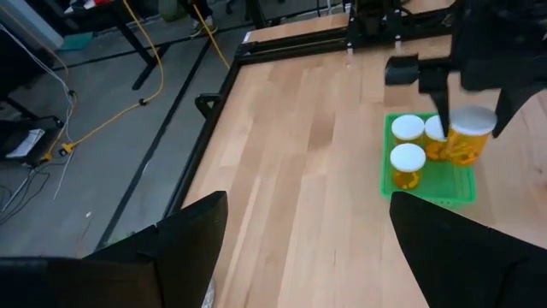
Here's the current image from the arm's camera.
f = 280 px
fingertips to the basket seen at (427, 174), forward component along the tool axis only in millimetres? 305 millimeters
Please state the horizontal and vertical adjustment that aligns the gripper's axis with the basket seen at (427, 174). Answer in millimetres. 230 millimeters to the right; 121 millimeters down
